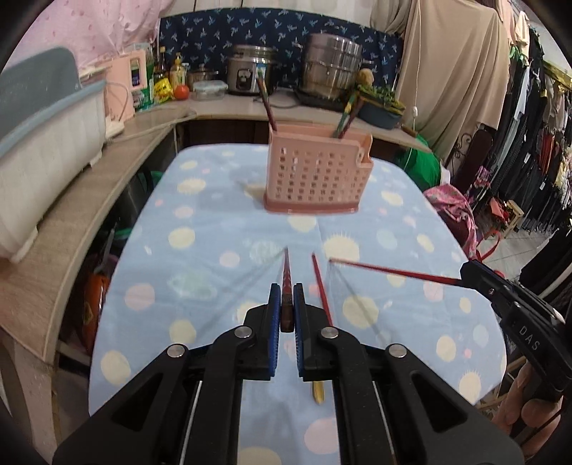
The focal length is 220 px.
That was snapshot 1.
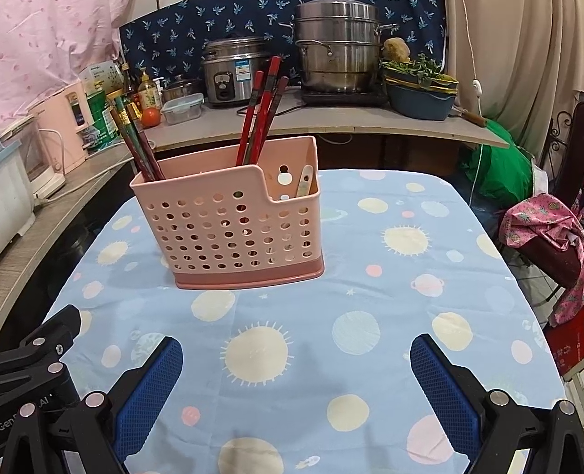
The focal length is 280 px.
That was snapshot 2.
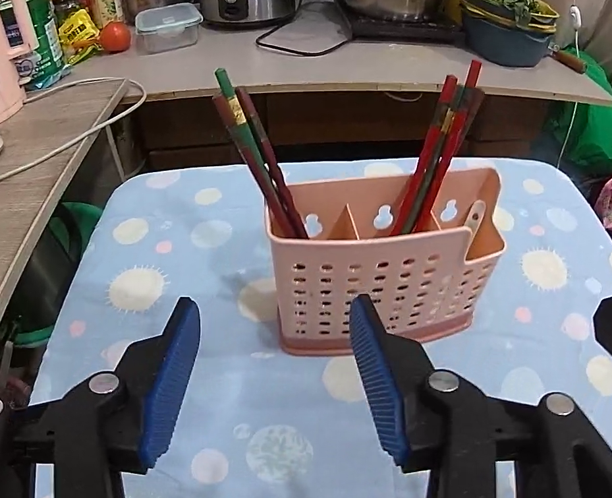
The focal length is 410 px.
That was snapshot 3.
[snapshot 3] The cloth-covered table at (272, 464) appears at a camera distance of 28.9 cm.
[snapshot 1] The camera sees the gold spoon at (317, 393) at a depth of 19.1 cm.
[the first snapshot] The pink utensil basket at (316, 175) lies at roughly 34.6 cm from the camera.
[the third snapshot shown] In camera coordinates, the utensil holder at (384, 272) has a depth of 27.8 cm.
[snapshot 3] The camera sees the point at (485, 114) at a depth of 83.7 cm.
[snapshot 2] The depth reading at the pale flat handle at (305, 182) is 30.0 cm.
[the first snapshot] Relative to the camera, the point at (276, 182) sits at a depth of 35.1 cm.
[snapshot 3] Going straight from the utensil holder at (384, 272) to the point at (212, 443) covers 19.3 cm.
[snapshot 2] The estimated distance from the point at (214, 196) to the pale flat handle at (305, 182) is 10.1 cm.
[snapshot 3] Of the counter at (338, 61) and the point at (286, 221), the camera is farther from the counter at (338, 61).
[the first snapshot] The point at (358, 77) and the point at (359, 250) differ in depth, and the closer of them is the point at (359, 250).
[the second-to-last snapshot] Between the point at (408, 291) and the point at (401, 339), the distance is 6.3 cm.
